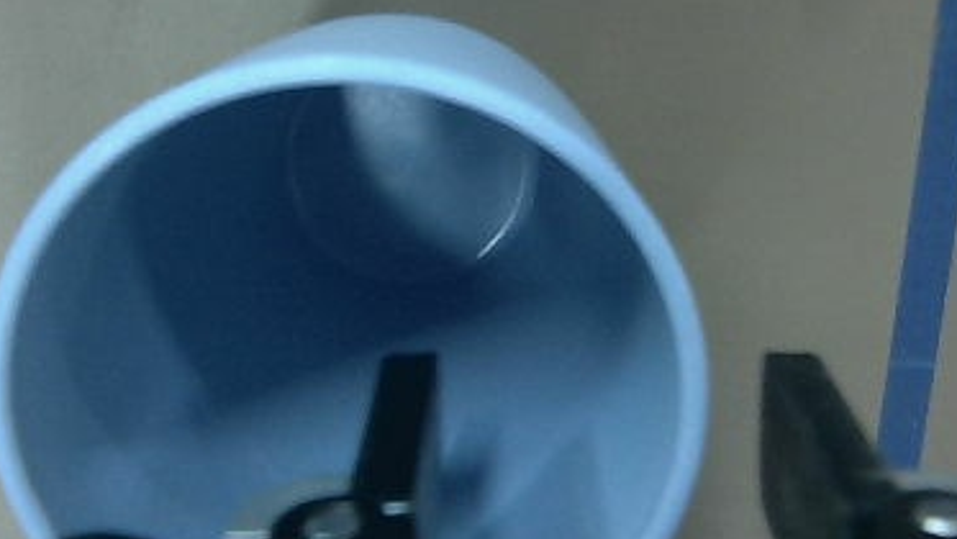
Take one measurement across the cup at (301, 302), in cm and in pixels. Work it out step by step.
True size ≈ 8.0 cm
Opposite edges: (34, 207), (701, 446)
Size in the image = √((701 − 34)² + (446 − 207)²) = 709 px
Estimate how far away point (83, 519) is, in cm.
14.1
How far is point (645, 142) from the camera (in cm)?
23.1
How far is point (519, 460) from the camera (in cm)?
17.7
